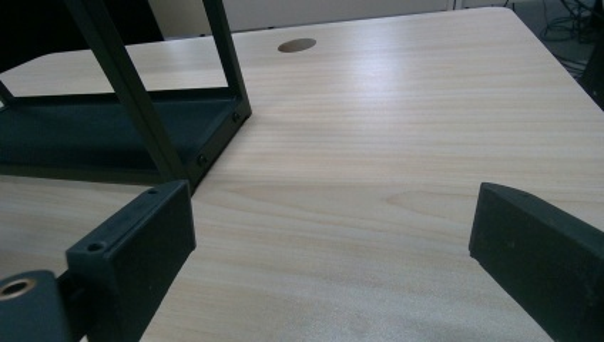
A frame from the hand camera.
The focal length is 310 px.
Between the spot at (67,97) and the spot at (130,193), the greater distance from the camera belongs to the spot at (67,97).
From the viewpoint of this photo, the spot at (552,57) is 0.15 m away.
Of the spot at (200,111) and the spot at (433,235), the one farther from the camera is the spot at (200,111).
The camera is separated from the spot at (529,66) by 0.15 m.
Looking through the camera, the spot at (349,260) is about 0.08 m away.
